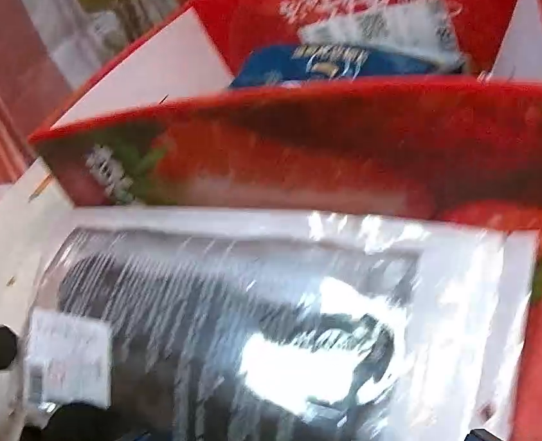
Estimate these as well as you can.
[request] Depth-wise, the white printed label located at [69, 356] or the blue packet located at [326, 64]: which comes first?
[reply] The white printed label.
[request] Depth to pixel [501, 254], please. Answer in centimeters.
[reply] It's 19.4 cm away.
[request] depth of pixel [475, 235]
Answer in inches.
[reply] Depth: 7.9 in.
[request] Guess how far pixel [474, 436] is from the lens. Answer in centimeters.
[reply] 11.6 cm from the camera.
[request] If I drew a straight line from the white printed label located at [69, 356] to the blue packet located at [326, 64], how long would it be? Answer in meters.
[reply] I'd say 0.257 m.
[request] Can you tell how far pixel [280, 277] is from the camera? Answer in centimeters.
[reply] That's 22.2 cm.
